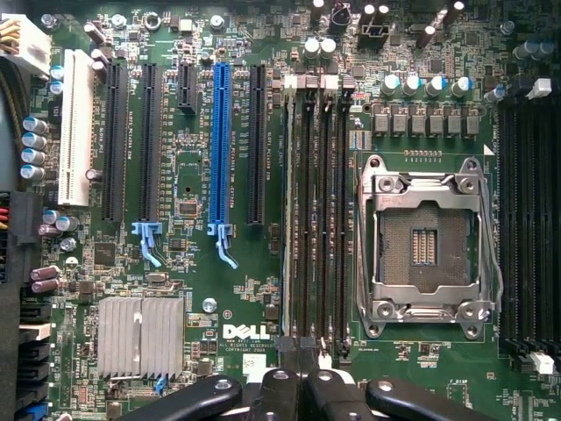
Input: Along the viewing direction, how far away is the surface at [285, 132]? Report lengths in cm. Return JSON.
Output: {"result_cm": 19.8}
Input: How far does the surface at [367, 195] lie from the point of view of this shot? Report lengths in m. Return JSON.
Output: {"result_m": 0.197}
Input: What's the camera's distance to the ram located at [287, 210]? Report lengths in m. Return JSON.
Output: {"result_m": 0.184}
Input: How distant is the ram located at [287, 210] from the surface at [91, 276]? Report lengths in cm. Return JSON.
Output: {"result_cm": 12.1}
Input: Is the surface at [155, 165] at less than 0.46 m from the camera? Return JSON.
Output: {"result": true}
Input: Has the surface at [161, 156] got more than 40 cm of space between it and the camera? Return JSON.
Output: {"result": false}
